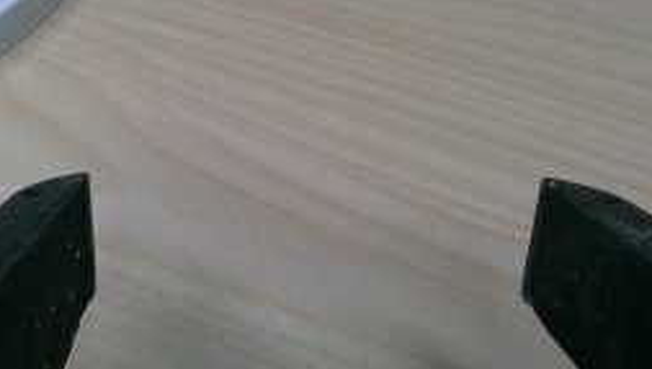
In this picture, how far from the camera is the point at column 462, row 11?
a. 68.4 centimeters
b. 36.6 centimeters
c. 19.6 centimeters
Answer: c. 19.6 centimeters
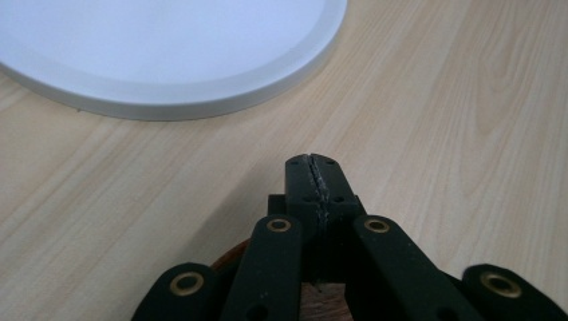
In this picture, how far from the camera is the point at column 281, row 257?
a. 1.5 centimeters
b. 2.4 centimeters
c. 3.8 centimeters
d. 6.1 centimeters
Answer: d. 6.1 centimeters
